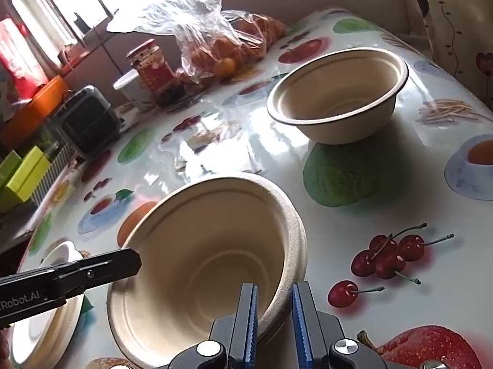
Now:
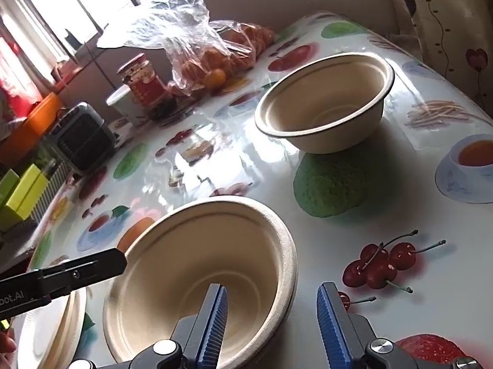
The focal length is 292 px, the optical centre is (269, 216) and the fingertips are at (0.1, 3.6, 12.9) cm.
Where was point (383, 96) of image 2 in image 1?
[396, 91]
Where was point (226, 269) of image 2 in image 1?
[234, 248]
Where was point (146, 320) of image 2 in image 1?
[152, 305]
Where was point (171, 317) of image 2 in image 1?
[178, 301]
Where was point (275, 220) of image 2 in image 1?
[283, 201]
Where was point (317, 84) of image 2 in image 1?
[330, 76]
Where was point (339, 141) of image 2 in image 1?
[351, 133]
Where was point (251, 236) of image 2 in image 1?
[259, 214]
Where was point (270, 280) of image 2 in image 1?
[278, 261]
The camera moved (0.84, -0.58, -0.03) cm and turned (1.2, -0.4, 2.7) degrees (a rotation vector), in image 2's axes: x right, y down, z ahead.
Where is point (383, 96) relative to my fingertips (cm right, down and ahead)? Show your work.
Match in image 1: (396, 91)
Lens distortion: too large to triangulate
Estimated depth ≈ 18.9 cm
Right of the camera ≈ 8.3 cm
Down from the camera ≈ -8.8 cm
Offset = (right, down, depth) - fingertips = (8.3, -8.8, 18.9) - (0.1, 3.6, 12.9) = (8.2, -12.4, 6.0) cm
Would the fingertips close on that exact spot? no
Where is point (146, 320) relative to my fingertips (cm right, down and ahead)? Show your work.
Match in image 1: (152, 305)
Lens distortion: too large to triangulate
Estimated depth ≈ 18.4 cm
Right of the camera ≈ -8.6 cm
Down from the camera ≈ 7.3 cm
Offset = (right, down, depth) - fingertips = (-8.6, 7.3, 18.4) - (0.1, 3.6, 12.9) = (-8.7, 3.7, 5.5) cm
Would the fingertips close on that exact spot? no
